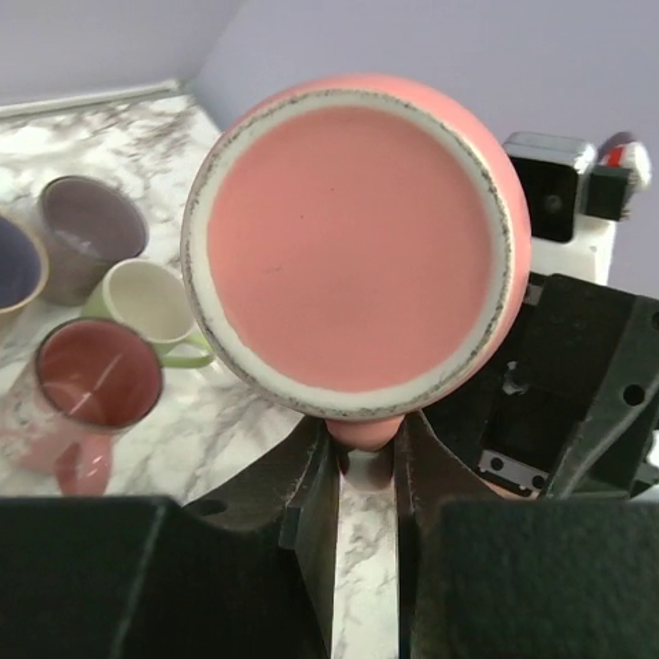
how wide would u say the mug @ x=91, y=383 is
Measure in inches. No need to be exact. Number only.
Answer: 3
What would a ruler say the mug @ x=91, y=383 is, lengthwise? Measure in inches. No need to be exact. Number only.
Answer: 5
